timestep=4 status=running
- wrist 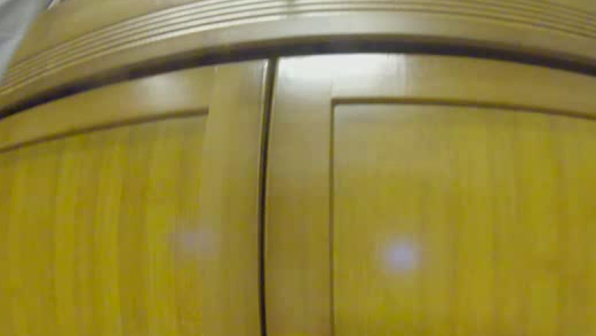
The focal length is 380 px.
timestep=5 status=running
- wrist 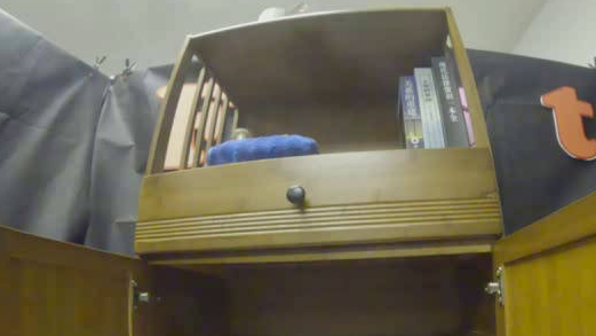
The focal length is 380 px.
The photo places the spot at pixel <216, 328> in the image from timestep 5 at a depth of 0.729 meters.
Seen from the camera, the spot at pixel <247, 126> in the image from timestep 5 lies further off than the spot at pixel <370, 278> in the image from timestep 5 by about 0.277 meters.
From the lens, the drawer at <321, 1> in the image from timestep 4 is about 0.200 meters away.
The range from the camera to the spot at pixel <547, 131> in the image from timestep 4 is 0.167 meters.
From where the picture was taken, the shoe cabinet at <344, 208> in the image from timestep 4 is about 0.174 meters away.
